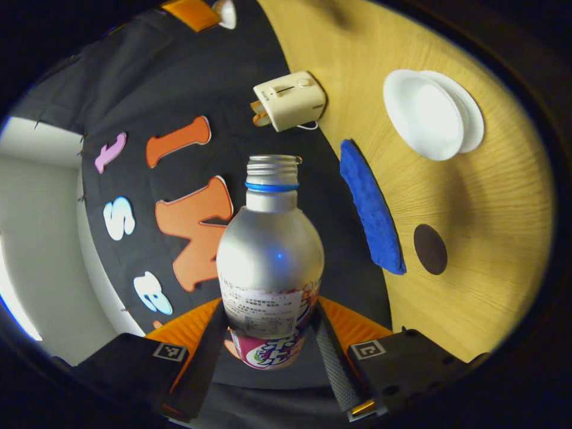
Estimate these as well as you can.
Query: Is pixel (285, 128) more in the foreground than pixel (259, 170)? True or false?
Result: False.
Query: The pink label at (259, 352) from pixel (233, 151), distance, in centimeters? Roughly is fine. Number only.
Result: 59
Query: Find the distance between the pink label at (259, 352) and the camera. Answer in centimeters. Roughly is fine. Number only.
Result: 10
Query: is the camera less than 20 cm away from pixel (361, 341)
True or false?
Result: True.
